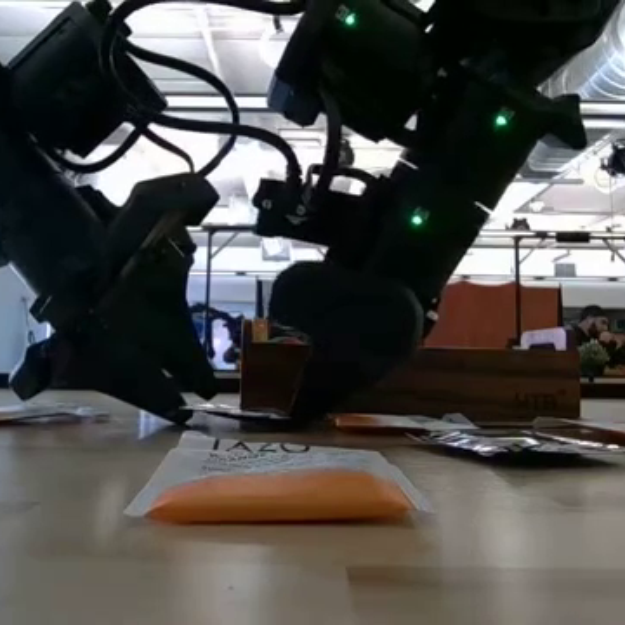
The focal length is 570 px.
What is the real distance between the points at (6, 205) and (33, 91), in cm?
6.4
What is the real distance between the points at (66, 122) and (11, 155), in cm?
3.5
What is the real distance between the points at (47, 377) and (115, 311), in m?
0.117
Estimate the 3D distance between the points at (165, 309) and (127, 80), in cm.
12.9
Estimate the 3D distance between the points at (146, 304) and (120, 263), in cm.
3.1
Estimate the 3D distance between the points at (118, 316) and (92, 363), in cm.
4.7
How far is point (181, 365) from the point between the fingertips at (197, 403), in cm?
3.3
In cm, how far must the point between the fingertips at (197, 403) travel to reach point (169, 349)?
4.2
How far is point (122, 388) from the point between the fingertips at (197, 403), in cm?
4.3
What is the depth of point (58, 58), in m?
0.302
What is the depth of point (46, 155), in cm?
33.0
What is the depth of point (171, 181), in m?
0.271
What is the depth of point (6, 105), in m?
0.324
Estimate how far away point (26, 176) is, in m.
0.309
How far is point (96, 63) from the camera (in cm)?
30.3
